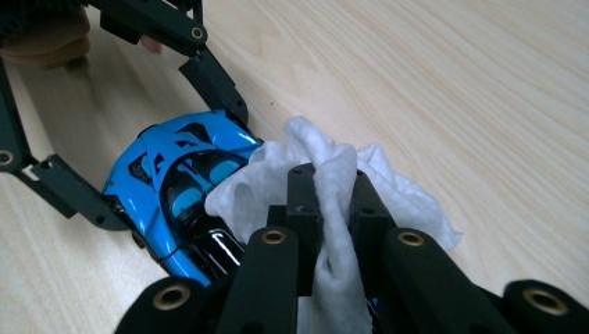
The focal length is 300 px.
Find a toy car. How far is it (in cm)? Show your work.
Position in the image: (186, 152)
Edges: (146, 245), (250, 134)
Size in pixels = sqrt((250 - 146)^2 + (245 - 134)^2) = 152 px
Physical size: about 6.3 cm
Distance from the camera = focal length * physical size / size in pixels = 300 * 6.3 / 152 = 12.4 cm
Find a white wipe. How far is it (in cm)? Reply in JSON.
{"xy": [332, 311], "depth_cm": 7.1}
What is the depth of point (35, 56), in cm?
14.7
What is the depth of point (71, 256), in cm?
13.2
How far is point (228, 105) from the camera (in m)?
0.146
